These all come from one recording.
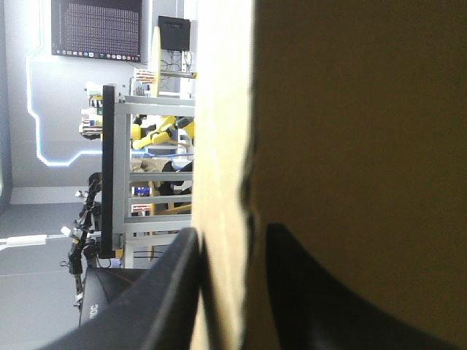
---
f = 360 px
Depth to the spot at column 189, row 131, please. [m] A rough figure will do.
approximately 3.3 meters
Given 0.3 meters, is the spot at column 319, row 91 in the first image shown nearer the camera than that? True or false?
true
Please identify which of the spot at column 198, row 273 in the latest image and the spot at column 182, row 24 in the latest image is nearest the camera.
the spot at column 198, row 273 in the latest image
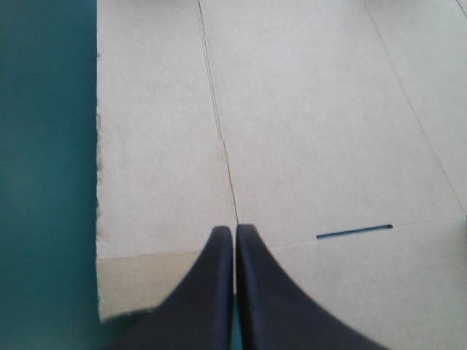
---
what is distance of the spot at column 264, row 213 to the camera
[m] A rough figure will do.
approximately 0.3 meters
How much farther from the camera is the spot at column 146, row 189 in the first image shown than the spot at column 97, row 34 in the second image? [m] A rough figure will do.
2.9 meters
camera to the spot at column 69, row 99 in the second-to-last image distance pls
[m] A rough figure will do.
approximately 4.9 meters
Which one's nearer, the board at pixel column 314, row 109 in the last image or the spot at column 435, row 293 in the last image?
the spot at column 435, row 293 in the last image
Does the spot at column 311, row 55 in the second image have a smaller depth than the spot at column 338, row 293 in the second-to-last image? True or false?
false
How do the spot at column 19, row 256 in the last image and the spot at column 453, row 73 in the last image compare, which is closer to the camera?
the spot at column 19, row 256 in the last image
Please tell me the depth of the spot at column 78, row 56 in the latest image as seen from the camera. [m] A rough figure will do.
approximately 0.3 meters
